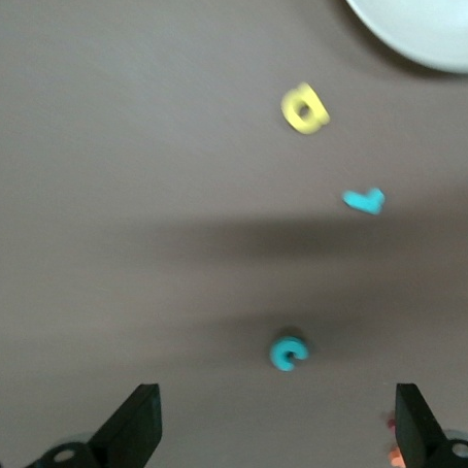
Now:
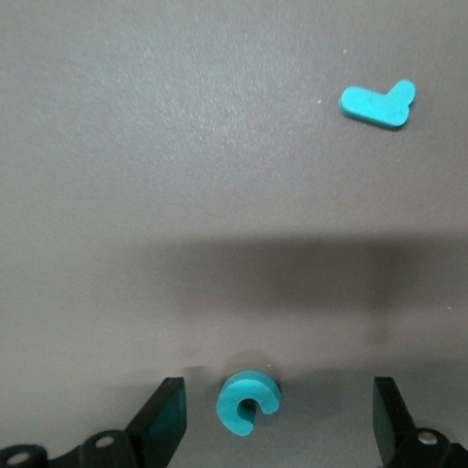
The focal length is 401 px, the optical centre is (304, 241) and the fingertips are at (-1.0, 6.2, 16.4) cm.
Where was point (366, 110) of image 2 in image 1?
[359, 205]
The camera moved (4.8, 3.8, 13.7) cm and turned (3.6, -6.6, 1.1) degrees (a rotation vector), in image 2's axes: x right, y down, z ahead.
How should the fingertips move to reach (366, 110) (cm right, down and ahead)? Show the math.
In image 1: (359, 205)
Lens distortion: small
With the camera's turn undone = (359, 205) rotated by (-3.6, 6.6, -1.1) degrees = (406, 228)
Parallax in y = 228 - 110 = 118 px
Pixels from centre = 228 - 241 = -13 px
Depth = (focal length * move down - pixels from centre * move ahead) / parallax = (401 * 3.8 - (-13) * 13.7) / 118 = (1523.8 - (-178.1)) / 118 = 1701.9 / 118 = 14.4 cm
Right of the camera = (x - centre x) * depth / focal length = (366 - 304) * 14.4 / 401 = 2.2 cm
Down from the camera = (y - centre y) * depth / focal length = (110 - 241) * 14.4 / 401 = -4.7 cm
Offset = (right, down, depth) - fingertips = (2.2, -4.7, 14.4) - (-1.0, 6.2, 16.4) = (3.2, -10.9, -2.0) cm
Between the fingers? no
